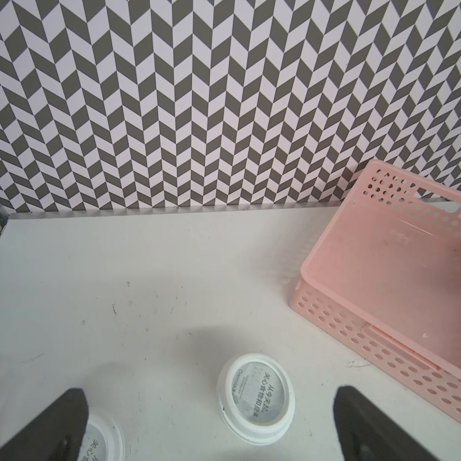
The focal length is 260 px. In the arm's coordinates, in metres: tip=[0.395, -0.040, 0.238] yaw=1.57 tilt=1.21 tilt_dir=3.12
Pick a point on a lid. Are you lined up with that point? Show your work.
Lid: at (256, 391)
Going straight down, the gripper lands at: (183, 459)
Offset right in the image ≈ 0.066 m
Offset up in the image ≈ 0.043 m
Image right, in the arm's axes = (cos(yaw), sin(yaw)) = (cos(1.57), sin(1.57)) = (0.001, 1.000)
Image up, in the arm's axes = (-sin(yaw), cos(yaw)) = (-1.000, 0.001)
Move = offset right × image right + offset up × image up = 0.066 × (0.001, 1.000) + 0.043 × (-1.000, 0.001) = (-0.043, 0.066) m
Target = tip + move = (0.395, -0.040) + (-0.043, 0.066) = (0.352, 0.026) m
Length of the move = √((-0.043)² + 0.066²) = 0.079 m
Lined up (within 0.02 m)? 0.079 ≥ 0.02, so no
